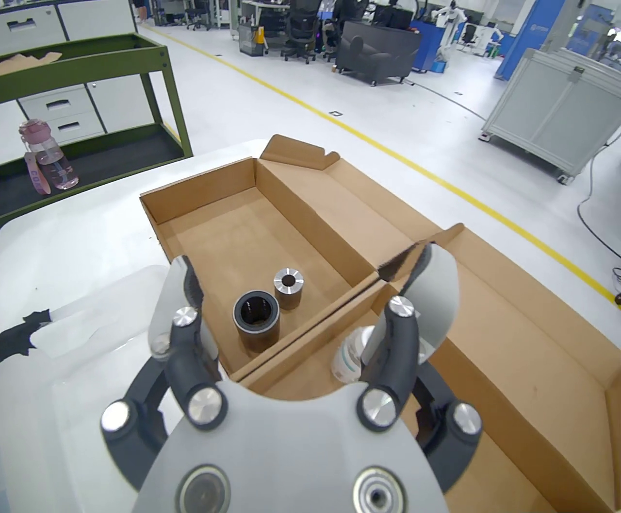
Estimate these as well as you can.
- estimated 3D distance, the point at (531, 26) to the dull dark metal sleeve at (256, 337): 779.2 cm.
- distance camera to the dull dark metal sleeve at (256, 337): 25.3 cm.
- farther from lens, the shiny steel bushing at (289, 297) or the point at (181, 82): The point at (181, 82).
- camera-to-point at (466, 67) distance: 518.1 cm.
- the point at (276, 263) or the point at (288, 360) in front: The point at (288, 360).
